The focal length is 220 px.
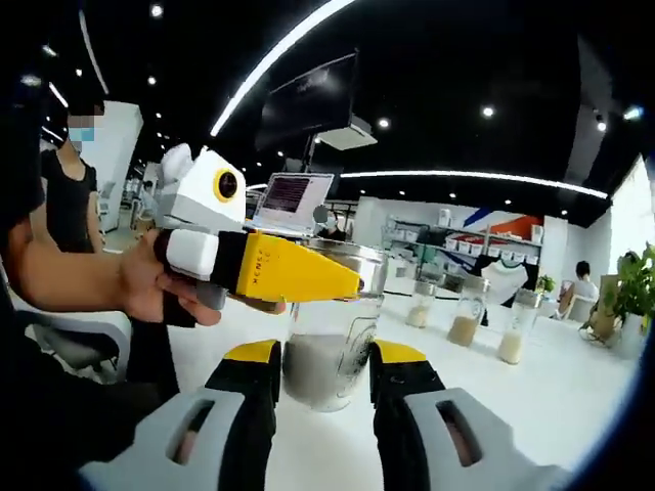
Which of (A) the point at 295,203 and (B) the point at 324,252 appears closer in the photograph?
(B) the point at 324,252

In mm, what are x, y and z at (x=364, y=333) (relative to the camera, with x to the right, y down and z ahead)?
(18, 41, 93)

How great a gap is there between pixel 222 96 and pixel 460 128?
13.189 ft

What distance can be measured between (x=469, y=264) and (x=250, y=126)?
580.8 cm

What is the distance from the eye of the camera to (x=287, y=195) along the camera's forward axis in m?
0.863

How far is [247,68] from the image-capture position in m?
2.149

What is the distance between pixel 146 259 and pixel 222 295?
8.0 centimetres

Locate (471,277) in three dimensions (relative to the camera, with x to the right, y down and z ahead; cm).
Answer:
(24.8, 5.5, 30.4)

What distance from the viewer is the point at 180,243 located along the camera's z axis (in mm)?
89

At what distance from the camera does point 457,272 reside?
4347 millimetres

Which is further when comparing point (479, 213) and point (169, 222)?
point (479, 213)

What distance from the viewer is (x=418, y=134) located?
3.143 m

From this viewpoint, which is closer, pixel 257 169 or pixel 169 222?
pixel 169 222

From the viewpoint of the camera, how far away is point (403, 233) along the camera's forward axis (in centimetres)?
548.0

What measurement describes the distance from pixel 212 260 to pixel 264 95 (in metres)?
3.937

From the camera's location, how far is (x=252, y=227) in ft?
1.919

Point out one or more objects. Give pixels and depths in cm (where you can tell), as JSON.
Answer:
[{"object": "white table", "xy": [553, 409]}, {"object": "laptop", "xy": [292, 197], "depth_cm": 84.3}, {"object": "seasoning bottle", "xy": [324, 349], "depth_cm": 9.0}, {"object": "person", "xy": [67, 194]}]

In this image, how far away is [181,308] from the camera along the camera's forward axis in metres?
0.147
